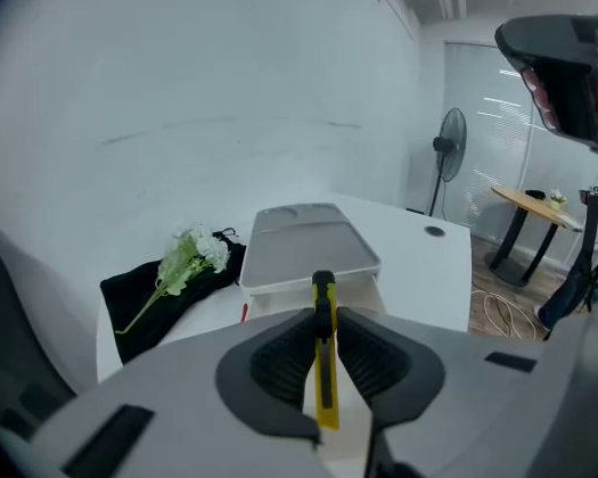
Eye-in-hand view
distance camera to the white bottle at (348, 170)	Not in this picture
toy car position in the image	No toy car in this image
